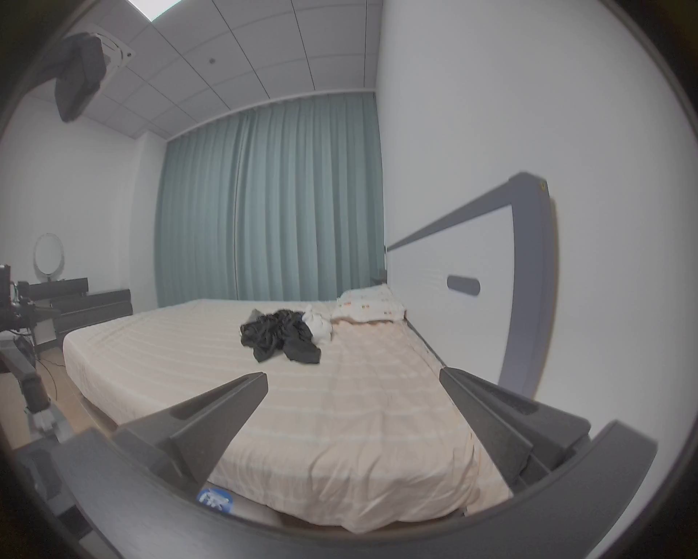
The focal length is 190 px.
From where this photo was taken, how far away is pixel (233, 214)? 1.97 metres
From where this photo was taken, how far away is pixel (251, 169)? 1.91 metres
From where this photo was taken, how far away is pixel (221, 217)? 1.98 metres
From where this photo was taken, how far away is pixel (442, 400)? 0.37 metres
From where this photo was taken, how far away is pixel (420, 345)? 0.68 metres
From where this photo was taken, how far away is pixel (283, 139)? 1.87 metres
What distance is pixel (291, 364) from the camera at? 0.59 metres
What's the distance between pixel (283, 139) and pixel (221, 217)? 1.20 metres
